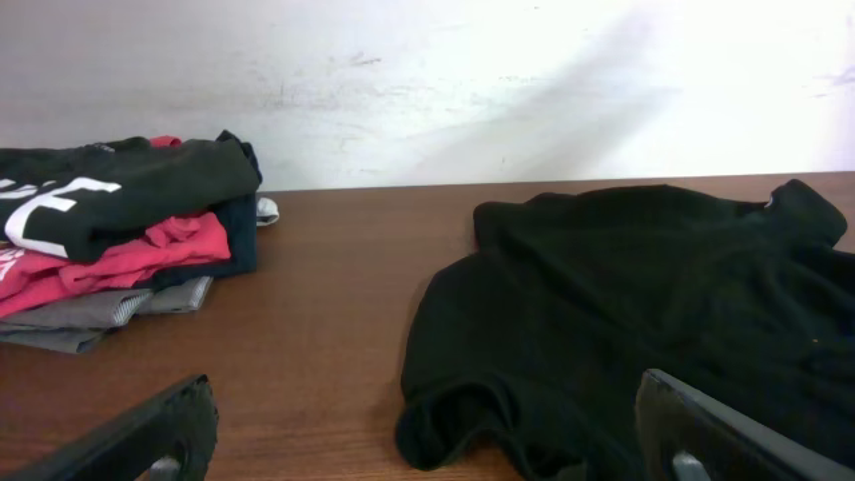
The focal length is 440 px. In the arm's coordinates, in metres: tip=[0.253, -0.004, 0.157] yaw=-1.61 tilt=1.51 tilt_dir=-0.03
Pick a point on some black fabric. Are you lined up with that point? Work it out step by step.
Black fabric: pixel (621, 281)
Where the gripper would land if it went straight down: below the picture
Gap right in the picture ~ 0.178 m
Gap up in the picture ~ 0.272 m
Picture right, in the arm's axes = (cos(yaw), sin(yaw)) = (cos(-1.61), sin(-1.61)) = (-0.039, -0.999)
Picture up, in the arm's axes = (-sin(yaw), cos(yaw)) = (0.999, -0.039)
Move = gap right * picture right + gap up * picture up = 0.178 * (-0.039, -0.999) + 0.272 * (0.999, -0.039) = (0.265, -0.188) m
Goal = tip + move = (0.253, -0.004) + (0.265, -0.188) = (0.518, -0.192) m
Distance to move = sqrt(0.265**2 + (-0.188)**2) = 0.325 m
Lined up (within 0.02 m)? 0.325 >= 0.02, so no
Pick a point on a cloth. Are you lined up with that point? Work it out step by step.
Cloth: pixel (84, 194)
Where the gripper would land if it went straight down: below the picture
Gap right in the picture ~ -0.276 m
Gap up in the picture ~ 0.247 m
Picture right, in the arm's axes = (cos(yaw), sin(yaw)) = (cos(-1.61), sin(-1.61)) = (-0.039, -0.999)
Picture up, in the arm's axes = (-sin(yaw), cos(yaw)) = (0.999, -0.039)
Move = gap right * picture right + gap up * picture up = -0.276 * (-0.039, -0.999) + 0.247 * (0.999, -0.039) = (0.258, 0.266) m
Goal = tip + move = (0.253, -0.004) + (0.258, 0.266) = (0.511, 0.262) m
Distance to move = sqrt(0.258**2 + 0.266**2) = 0.371 m
Lined up (within 0.02 m)? 0.371 >= 0.02, so no
